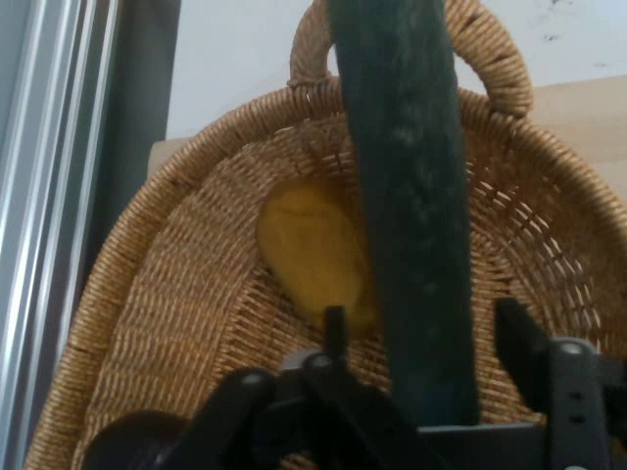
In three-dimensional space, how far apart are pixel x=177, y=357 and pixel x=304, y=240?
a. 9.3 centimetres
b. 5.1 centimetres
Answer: a. 9.3 centimetres
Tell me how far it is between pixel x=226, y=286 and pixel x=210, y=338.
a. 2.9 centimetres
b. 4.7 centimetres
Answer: a. 2.9 centimetres
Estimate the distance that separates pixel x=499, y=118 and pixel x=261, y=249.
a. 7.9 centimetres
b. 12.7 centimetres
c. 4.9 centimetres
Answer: b. 12.7 centimetres
